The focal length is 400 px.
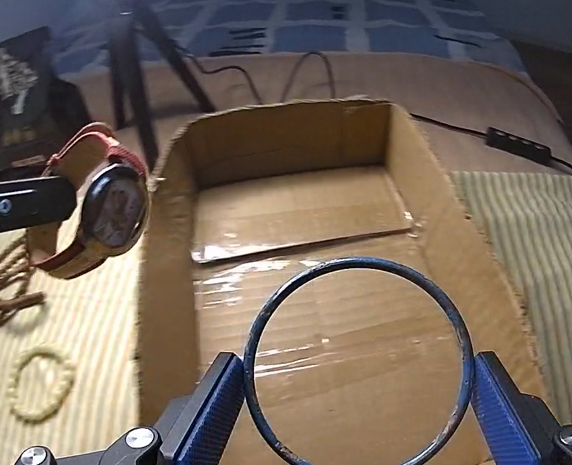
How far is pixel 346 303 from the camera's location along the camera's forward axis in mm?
239

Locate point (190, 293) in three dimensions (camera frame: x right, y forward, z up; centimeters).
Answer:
(-6.2, 24.8, -3.8)

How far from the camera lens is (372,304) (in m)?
0.238

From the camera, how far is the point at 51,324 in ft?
0.830

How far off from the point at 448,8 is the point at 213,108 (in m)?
0.581

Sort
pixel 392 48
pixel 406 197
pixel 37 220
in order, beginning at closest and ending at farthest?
pixel 37 220 < pixel 406 197 < pixel 392 48

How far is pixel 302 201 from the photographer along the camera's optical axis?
0.969 ft

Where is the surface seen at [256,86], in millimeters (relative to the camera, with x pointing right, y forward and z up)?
(-39, 441, 169)

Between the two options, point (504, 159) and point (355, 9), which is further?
point (355, 9)

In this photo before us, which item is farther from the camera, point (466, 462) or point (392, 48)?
point (392, 48)

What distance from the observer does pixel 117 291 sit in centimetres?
26.6

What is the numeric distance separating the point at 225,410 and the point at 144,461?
1.20 inches

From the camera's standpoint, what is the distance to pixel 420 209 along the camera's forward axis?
0.258 meters

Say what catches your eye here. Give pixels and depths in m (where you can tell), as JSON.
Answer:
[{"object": "box floor", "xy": [314, 226], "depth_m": 0.279}, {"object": "pale bead bracelet", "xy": [40, 384]}, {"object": "thin blue bangle", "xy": [359, 265]}]

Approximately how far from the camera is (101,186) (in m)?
0.126

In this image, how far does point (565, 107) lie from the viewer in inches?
39.10

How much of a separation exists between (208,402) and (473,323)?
16.5 cm

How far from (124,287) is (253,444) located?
0.144 m
